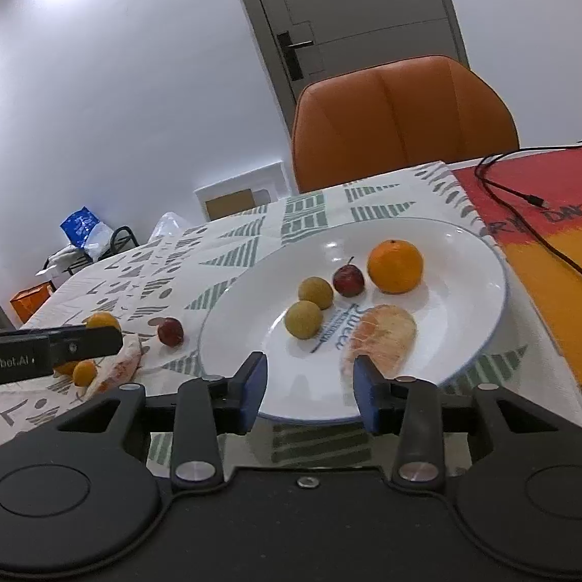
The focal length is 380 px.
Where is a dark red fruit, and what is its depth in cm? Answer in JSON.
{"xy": [348, 279], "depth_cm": 28.7}
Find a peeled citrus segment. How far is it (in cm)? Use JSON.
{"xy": [381, 337], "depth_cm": 22.2}
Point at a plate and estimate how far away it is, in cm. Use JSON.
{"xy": [475, 260], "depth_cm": 23.6}
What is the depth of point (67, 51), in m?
1.433
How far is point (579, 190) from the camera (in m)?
0.340
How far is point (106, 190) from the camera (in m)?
1.830
